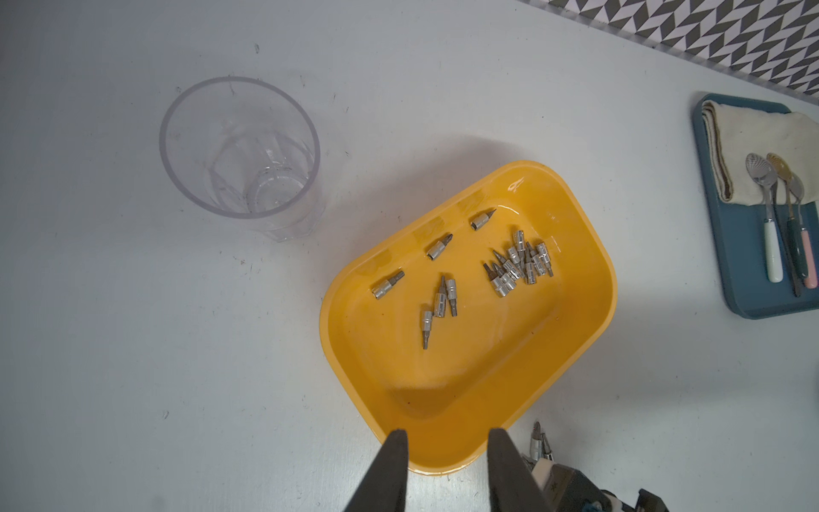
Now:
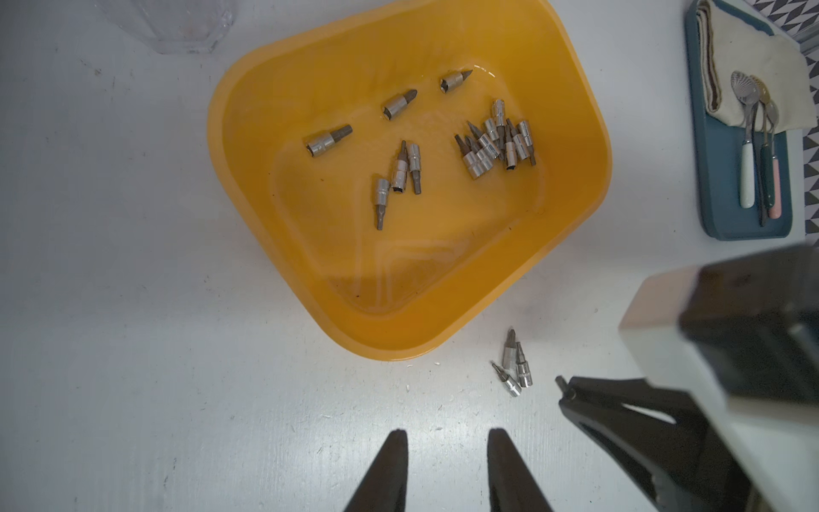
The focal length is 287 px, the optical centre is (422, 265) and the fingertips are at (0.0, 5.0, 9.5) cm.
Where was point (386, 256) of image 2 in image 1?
[430, 368]
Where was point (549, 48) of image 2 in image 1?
[554, 195]
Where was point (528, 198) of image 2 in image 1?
[548, 304]
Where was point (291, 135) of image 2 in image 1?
[362, 286]
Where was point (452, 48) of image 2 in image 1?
[479, 202]
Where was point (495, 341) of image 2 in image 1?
[525, 437]
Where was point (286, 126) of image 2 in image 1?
[360, 282]
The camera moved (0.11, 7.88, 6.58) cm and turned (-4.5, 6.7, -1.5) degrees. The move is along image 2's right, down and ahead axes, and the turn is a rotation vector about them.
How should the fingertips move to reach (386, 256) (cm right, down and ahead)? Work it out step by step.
In image 1: (430, 368)
Lens distortion: small, but non-square pixels can throw off triangulation
Depth ≈ 22.2 cm
Right of the camera = (x - centre x) * depth / focal length = (386 - 422) * 22.2 / 287 = -2.8 cm
Down from the camera = (y - centre y) * depth / focal length = (256 - 265) * 22.2 / 287 = -0.7 cm
Offset = (right, down, depth) - fingertips = (-2.8, -0.7, 22.2) - (0.0, 5.0, 9.5) = (-2.8, -5.7, 12.7) cm
Between the fingers? no
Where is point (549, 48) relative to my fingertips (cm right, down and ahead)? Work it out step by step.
In image 1: (554, 195)
Lens distortion: small
With the camera's turn undone = (554, 195) rotated by (4.5, -6.7, 1.5) degrees = (520, 177)
Parallax in y = 177 - 48 = 129 px
Pixels from centre = 177 - 265 = -88 px
Depth = (focal length * move down - pixels from centre * move ahead) / parallax = (287 * 7.88 - (-88) * 6.58) / 129 = (2261.56 - (-579.04)) / 129 = 2840.6 / 129 = 22.0 cm
Right of the camera ≈ 9.7 cm
Down from the camera ≈ -15.6 cm
Offset = (right, down, depth) - fingertips = (9.7, -15.6, 22.0) - (0.0, 5.0, 9.5) = (9.7, -20.6, 12.5) cm
Between the fingers? no
